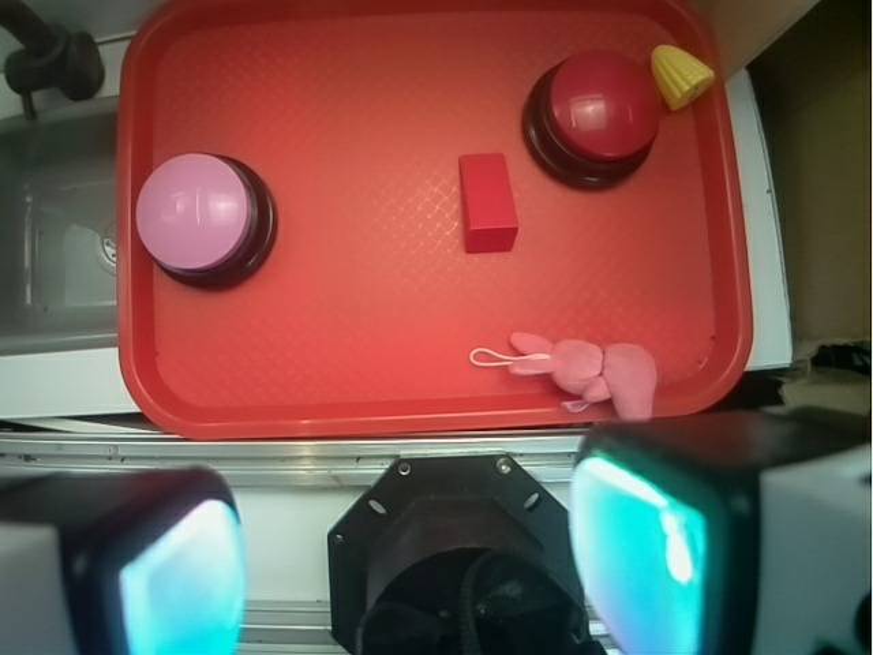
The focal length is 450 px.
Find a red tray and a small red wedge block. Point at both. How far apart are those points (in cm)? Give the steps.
Red tray: pixel (341, 343), depth ≈ 29.1 cm
Small red wedge block: pixel (486, 202), depth ≈ 27.8 cm
Offset in the image plane ≈ 12.6 cm
Depth offset = 29.1 - 27.8 = 1.3 cm
Straight-line distance = √(offset in the image plane² + depth offset²) = √(12.6² + 1.3²) = 12.7 cm
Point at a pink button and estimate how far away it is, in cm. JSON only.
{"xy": [201, 216], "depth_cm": 26.0}
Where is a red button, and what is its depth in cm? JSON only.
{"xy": [595, 113], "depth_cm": 26.8}
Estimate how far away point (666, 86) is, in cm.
29.2
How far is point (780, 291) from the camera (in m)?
0.303
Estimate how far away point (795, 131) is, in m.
0.288
